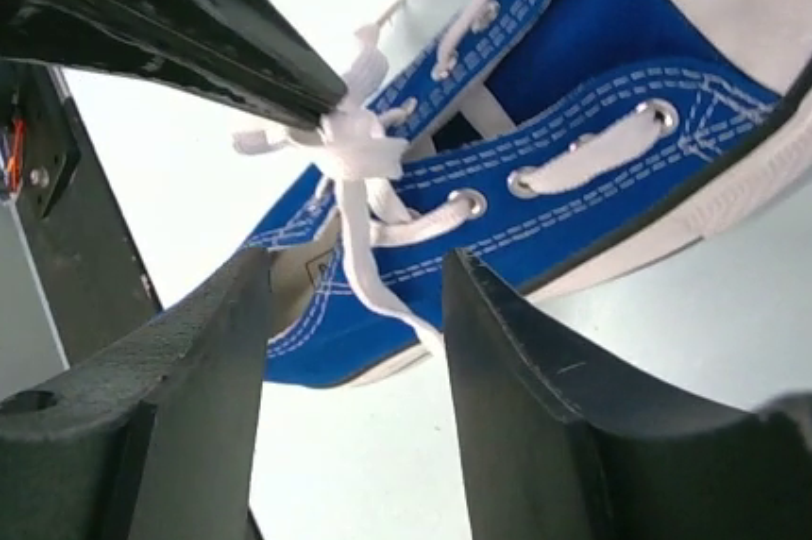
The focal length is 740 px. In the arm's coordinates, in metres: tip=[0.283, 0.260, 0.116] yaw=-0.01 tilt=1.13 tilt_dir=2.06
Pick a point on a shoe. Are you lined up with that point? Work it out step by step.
Shoe: at (714, 6)
Spot straight below the gripper: (523, 245)
Offset right in the picture ≈ 0.050 m
Offset up in the picture ≈ 0.053 m
Picture right, in the arm's axes = (cos(yaw), sin(yaw)) = (cos(-0.01), sin(-0.01)) = (1.000, -0.010)
Picture up, in the arm's axes = (-sin(yaw), cos(yaw)) = (0.010, 1.000)
Move = offset right × picture right + offset up × picture up = 0.050 × (1.000, -0.010) + 0.053 × (0.010, 1.000) = (0.051, 0.052) m
Goal = tip + move = (0.283, 0.260) + (0.051, 0.052) = (0.334, 0.312) m
Length of the move = √(0.051² + 0.052²) = 0.073 m
Lined up (within 0.02 m)? 0.073 ≥ 0.02, so no
